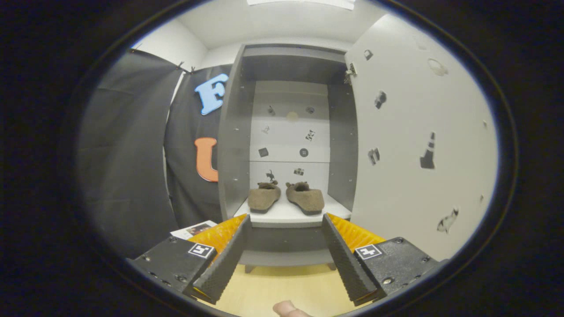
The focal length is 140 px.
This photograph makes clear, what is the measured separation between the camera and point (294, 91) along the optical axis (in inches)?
23.91

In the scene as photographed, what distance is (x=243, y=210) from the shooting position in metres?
0.402

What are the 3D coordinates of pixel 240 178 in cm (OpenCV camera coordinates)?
(-15.3, 5.6, 46.9)

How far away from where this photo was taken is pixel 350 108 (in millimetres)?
402

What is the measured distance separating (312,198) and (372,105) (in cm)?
32.2

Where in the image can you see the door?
(413,140)

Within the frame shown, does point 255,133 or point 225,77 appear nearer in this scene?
point 255,133

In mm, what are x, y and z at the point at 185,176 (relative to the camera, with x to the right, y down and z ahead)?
(-645, 93, 760)

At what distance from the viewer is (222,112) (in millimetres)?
318

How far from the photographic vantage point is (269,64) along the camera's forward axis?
398mm

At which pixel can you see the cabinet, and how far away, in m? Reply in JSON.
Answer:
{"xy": [288, 132], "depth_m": 0.612}

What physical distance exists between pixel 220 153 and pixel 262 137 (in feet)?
1.007

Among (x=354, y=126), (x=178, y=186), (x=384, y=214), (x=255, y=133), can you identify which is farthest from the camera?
(x=178, y=186)

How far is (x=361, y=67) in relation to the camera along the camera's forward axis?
0.852 ft

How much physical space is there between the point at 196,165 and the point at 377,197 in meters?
0.905

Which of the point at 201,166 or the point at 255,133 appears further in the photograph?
the point at 201,166

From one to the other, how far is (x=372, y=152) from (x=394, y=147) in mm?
72

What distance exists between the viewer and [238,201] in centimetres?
42.8

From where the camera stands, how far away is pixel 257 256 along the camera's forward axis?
0.389 meters
